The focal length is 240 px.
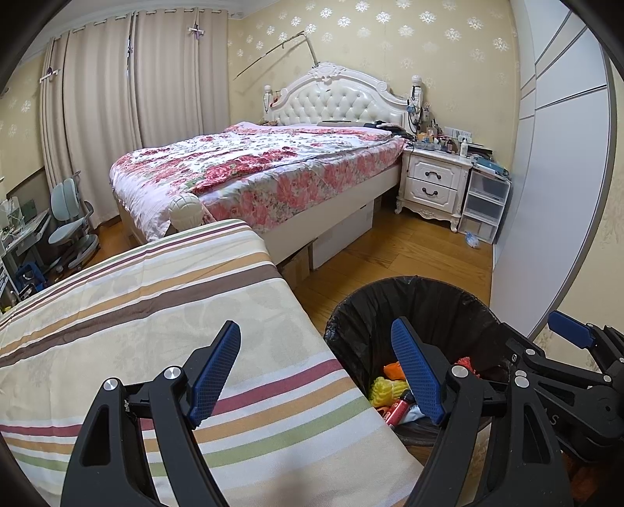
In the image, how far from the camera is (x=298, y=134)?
153.8cm

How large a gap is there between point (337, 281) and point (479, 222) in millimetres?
1219

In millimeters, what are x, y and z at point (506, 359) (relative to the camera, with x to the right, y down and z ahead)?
(255, 130, 224)

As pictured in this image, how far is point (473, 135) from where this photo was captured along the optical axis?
1.459 metres

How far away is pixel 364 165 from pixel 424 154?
635 mm

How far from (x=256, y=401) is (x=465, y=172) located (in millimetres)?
1781

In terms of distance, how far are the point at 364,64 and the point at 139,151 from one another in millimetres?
2155

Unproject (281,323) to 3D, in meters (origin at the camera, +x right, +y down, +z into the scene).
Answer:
(-0.031, 0.058, 0.218)

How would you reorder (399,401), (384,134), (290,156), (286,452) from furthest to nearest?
(384,134), (290,156), (399,401), (286,452)

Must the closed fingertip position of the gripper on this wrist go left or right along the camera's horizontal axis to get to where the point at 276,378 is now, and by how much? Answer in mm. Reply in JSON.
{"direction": "left", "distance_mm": 30}

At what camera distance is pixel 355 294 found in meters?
0.343

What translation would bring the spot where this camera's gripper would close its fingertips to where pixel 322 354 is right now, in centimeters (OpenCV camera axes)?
(0.6, 4.3, 6.2)

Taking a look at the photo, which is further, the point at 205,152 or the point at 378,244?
the point at 378,244

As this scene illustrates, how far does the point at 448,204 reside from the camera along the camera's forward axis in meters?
1.537

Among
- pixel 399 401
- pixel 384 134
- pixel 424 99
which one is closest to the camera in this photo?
pixel 399 401

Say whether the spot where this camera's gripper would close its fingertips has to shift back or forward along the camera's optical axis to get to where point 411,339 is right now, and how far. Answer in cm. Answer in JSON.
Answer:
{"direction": "back", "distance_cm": 3.7}

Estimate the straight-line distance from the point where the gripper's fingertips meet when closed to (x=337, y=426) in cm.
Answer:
8.3

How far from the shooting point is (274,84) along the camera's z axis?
91.92 inches

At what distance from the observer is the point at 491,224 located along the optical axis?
4.634 feet

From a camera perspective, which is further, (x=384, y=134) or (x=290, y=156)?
(x=384, y=134)

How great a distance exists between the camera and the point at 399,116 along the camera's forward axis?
1724mm

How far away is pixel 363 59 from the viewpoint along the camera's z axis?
1.637m

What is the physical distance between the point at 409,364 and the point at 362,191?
130.4 cm

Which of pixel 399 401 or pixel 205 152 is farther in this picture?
pixel 205 152

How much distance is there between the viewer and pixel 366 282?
120.0 centimetres

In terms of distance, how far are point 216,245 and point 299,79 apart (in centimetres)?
261.7

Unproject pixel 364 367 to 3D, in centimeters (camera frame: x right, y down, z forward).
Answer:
(6.8, 14.7, 30.8)
